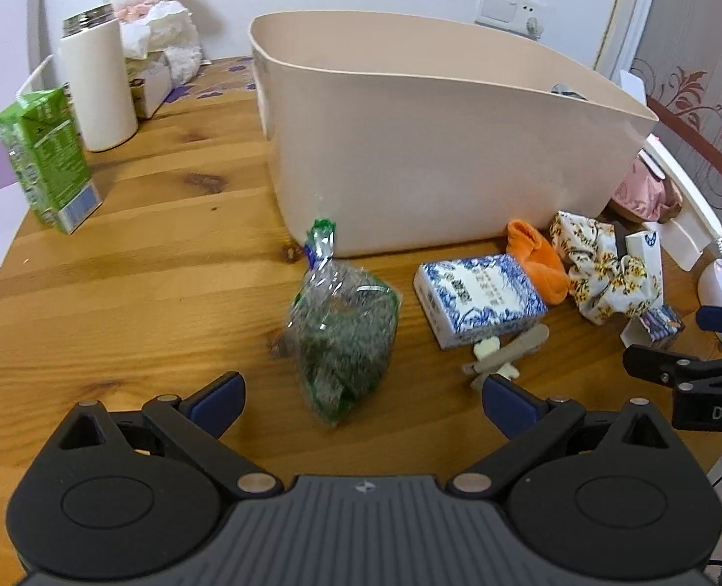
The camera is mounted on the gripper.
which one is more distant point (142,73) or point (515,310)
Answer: Point (142,73).
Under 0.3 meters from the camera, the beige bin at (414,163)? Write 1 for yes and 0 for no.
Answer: 1
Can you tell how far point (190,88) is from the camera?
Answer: 0.404 meters.
